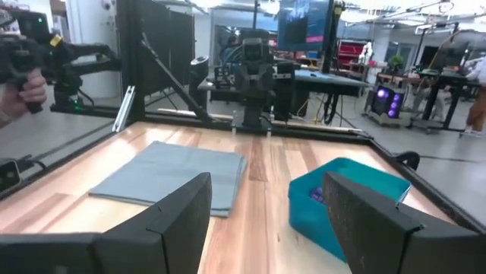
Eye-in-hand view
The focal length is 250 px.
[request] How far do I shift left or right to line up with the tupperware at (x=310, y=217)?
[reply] Something like 3.2 inches to the right.
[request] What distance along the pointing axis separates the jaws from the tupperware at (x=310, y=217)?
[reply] The tupperware at (x=310, y=217) is 7.1 inches ahead.
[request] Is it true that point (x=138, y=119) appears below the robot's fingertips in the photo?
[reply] No.
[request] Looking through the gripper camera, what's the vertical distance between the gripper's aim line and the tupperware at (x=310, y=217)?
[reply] It's 6.5 inches down.
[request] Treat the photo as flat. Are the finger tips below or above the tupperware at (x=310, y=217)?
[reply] The finger tips appear above the tupperware at (x=310, y=217) in the photo.
